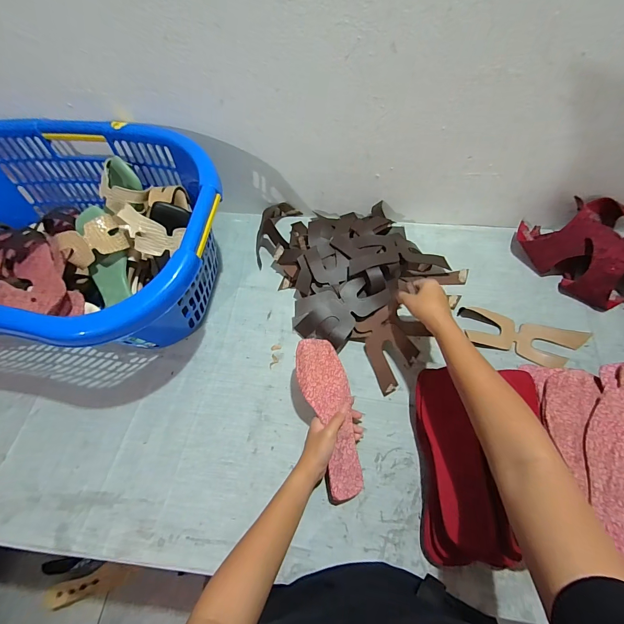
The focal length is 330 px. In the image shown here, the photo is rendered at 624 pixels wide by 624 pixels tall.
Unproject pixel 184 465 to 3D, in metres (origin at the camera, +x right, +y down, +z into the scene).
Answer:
(-0.205, 0.249, 0.541)

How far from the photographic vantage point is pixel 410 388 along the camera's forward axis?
57.6cm

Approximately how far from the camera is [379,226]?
0.674 meters

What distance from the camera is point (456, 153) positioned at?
596mm

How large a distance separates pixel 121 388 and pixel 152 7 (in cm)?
58.7

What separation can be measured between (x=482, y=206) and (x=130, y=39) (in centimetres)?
66.7

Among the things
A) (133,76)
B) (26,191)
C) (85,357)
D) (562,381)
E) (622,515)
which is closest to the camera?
(622,515)

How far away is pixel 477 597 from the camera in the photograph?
0.436 meters

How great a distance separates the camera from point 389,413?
1.839 feet

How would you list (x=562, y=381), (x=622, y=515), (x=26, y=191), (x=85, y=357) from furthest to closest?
(x=26, y=191) → (x=85, y=357) → (x=562, y=381) → (x=622, y=515)

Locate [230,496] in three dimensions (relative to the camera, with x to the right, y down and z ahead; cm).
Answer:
(-12.6, 28.6, 51.5)

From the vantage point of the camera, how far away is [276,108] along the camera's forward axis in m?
0.578

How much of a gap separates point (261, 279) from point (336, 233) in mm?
185

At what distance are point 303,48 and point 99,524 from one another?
762 millimetres

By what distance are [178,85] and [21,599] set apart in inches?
61.30

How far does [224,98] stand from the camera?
57.5 centimetres

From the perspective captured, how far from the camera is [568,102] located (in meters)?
0.488

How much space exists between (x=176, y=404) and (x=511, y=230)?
762 millimetres

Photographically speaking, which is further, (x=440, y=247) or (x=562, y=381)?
(x=440, y=247)

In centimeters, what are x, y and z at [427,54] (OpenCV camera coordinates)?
(16.0, -35.5, 46.6)

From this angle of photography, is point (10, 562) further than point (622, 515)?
Yes

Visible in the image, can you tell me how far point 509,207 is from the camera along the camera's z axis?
66.9cm

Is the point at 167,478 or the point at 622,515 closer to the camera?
the point at 622,515
